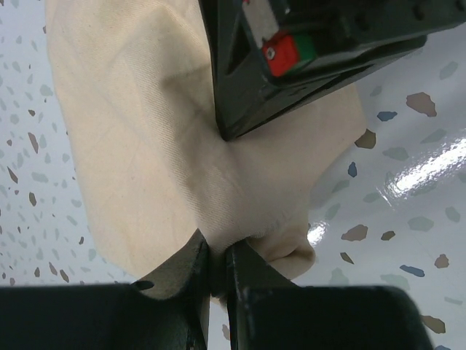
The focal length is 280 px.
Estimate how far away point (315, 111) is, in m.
0.147
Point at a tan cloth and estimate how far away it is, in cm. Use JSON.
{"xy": [159, 175], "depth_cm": 15.5}
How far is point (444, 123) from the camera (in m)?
0.182
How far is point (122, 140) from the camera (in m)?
0.174
